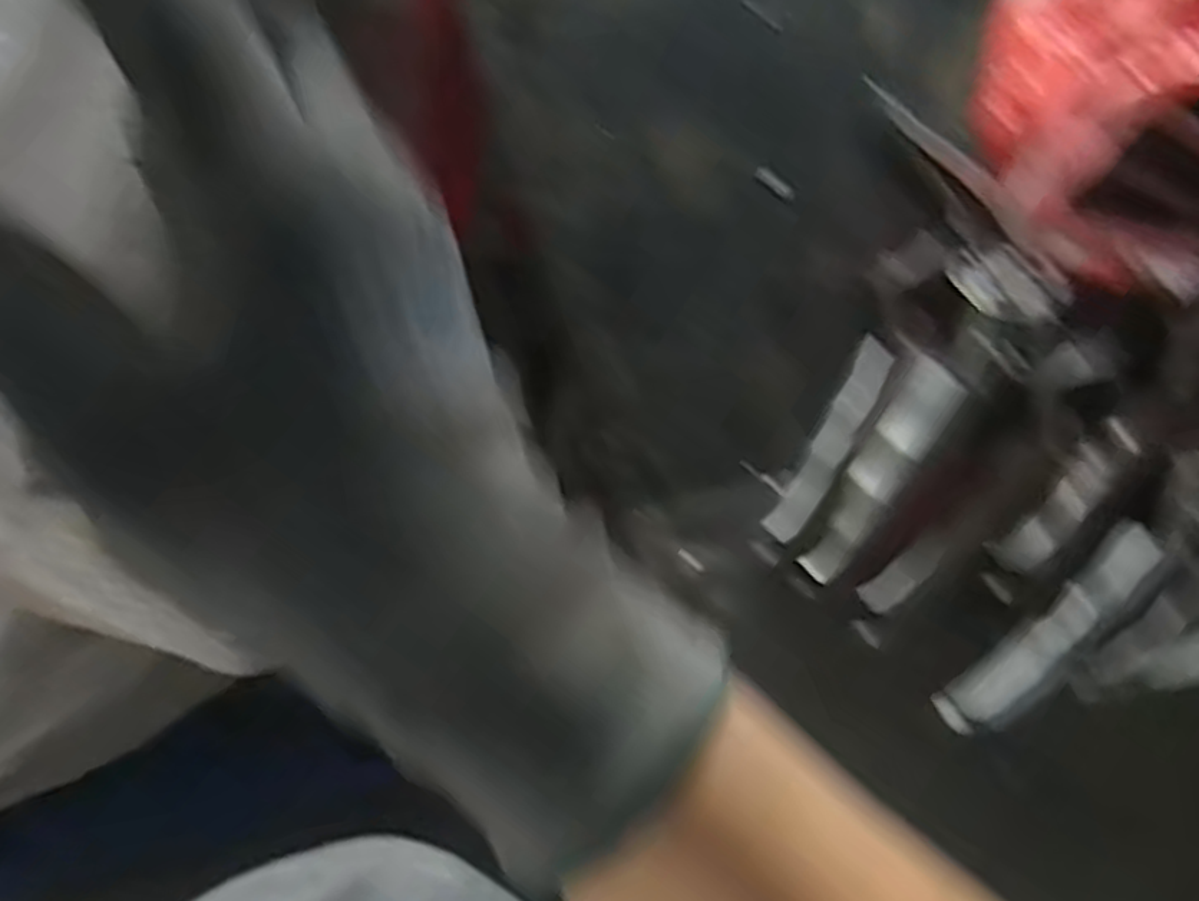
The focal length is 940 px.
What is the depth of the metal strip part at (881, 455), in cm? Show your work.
Edges: (945, 365), (820, 583)
Actual span ≈ 11.0 cm
Span in the image = √((945 - 820)² + (583 - 365)²) = 251 px
Depth = focal length · actual span / span in the image = 940 · 11.0 / 251 = 41.2 cm
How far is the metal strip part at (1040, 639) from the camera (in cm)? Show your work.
Edges: (953, 729), (1157, 540)
Actual span ≈ 11.7 cm
Span in the image = √((1157 - 953)² + (729 - 540)²) = 278 px
Depth = focal length · actual span / span in the image = 940 · 11.7 / 278 = 39.6 cm
